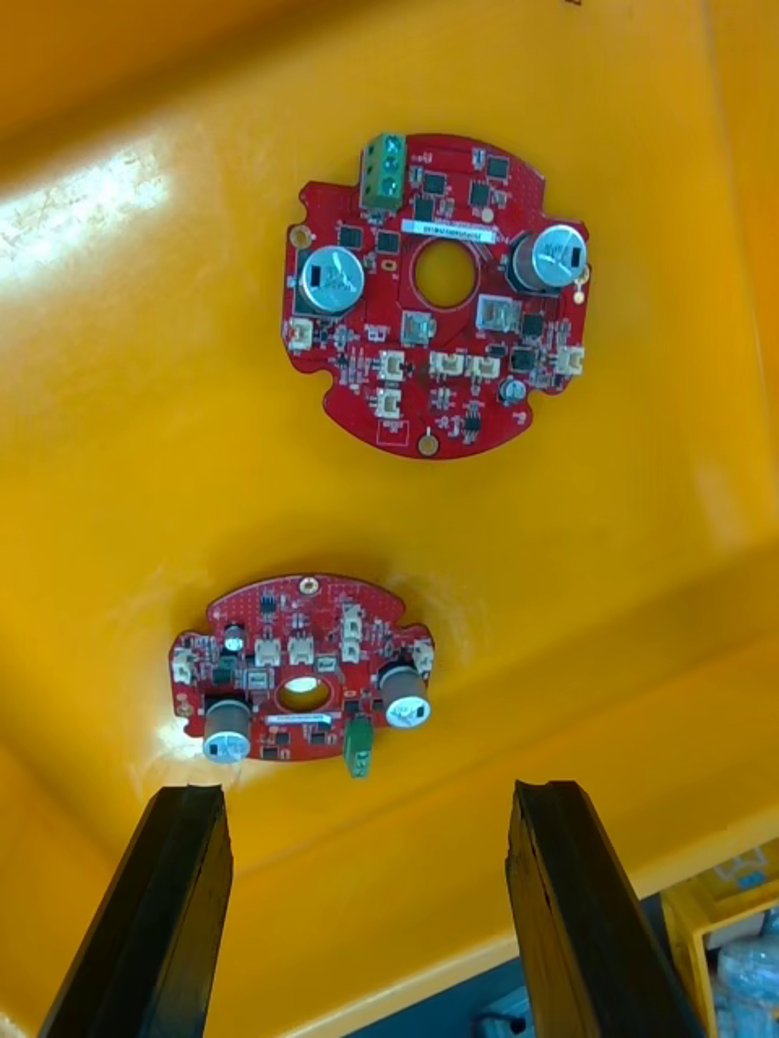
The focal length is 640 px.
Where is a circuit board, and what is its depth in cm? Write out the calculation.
Pixel: (352, 294)
Edges: (427, 458), (444, 136)
Apparent size = √((444 - 427)² + (458 - 136)²) = 322 px
Physical size ≈ 9.0 cm
Distance from the camera = focal length × physical size / apparent size = 640 × 9.0 / 322 = 17.9 cm
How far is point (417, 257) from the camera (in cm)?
18.3
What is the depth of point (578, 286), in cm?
19.2
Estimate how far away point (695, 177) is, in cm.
19.4
